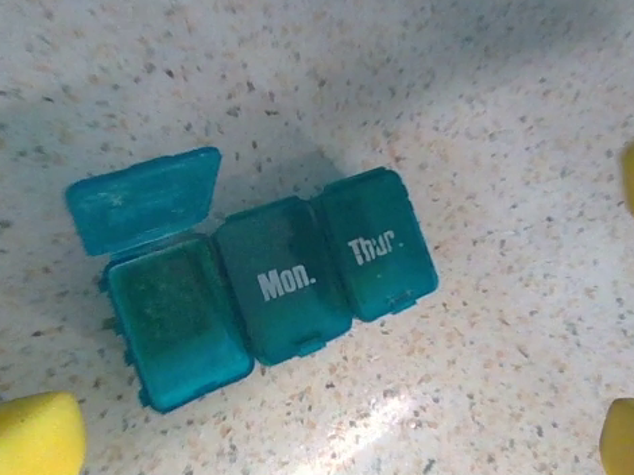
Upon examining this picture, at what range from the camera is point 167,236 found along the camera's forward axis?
12.8 cm

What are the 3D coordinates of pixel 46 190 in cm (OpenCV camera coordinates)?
(-7.1, -1.2, 14.0)

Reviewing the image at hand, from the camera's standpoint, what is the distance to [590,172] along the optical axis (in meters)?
0.212

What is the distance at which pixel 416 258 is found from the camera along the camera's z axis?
15.1cm

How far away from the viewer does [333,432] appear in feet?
0.532

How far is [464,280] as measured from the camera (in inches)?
7.28

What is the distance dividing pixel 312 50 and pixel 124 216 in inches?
3.70

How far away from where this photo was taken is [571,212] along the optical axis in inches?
8.12

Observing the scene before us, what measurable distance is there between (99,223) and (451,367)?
0.411 ft

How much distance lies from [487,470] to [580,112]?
14.6 cm

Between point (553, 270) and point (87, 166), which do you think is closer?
point (87, 166)

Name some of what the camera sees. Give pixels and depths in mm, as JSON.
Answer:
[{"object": "bench", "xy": [468, 31], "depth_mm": 197}, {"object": "pill box", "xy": [255, 280], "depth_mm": 135}]

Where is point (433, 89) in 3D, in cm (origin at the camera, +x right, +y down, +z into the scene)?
(4.2, -5.4, 18.8)

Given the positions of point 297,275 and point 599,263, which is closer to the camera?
point 297,275

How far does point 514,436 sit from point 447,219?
0.268ft

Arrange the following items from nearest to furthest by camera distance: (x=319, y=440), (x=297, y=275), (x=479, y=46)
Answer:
(x=297, y=275), (x=319, y=440), (x=479, y=46)

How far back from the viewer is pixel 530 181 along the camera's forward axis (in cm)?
20.1

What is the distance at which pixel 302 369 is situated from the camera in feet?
0.527
